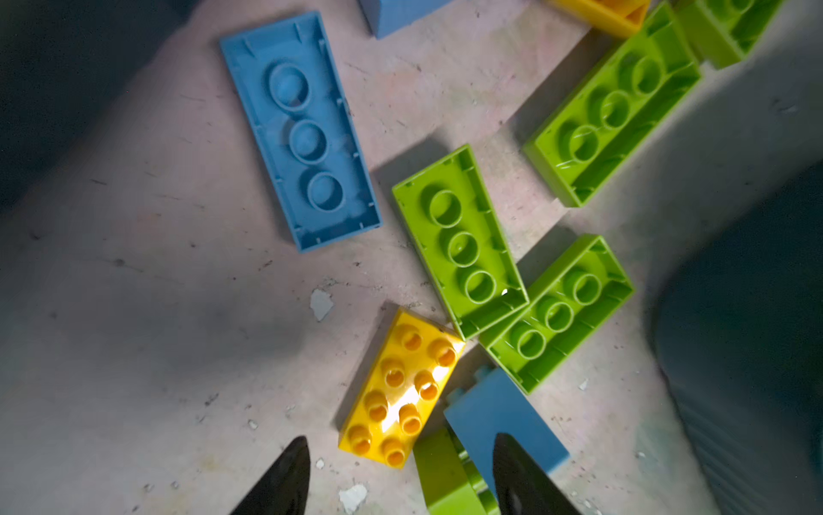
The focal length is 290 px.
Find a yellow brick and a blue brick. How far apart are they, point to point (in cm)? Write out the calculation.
Yellow brick: at (400, 388), depth ≈ 12.5 cm
Blue brick: at (498, 414), depth ≈ 12.0 cm
Gap across the image ≈ 4.2 cm
Depth gap = 12.5 − 12.0 = 0.5 cm
Total distance = √(gap across the image² + depth gap²) = √(4.2² + 0.5²) = 4.2 cm
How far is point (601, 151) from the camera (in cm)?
11.7
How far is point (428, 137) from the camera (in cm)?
11.3
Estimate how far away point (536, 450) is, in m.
0.111
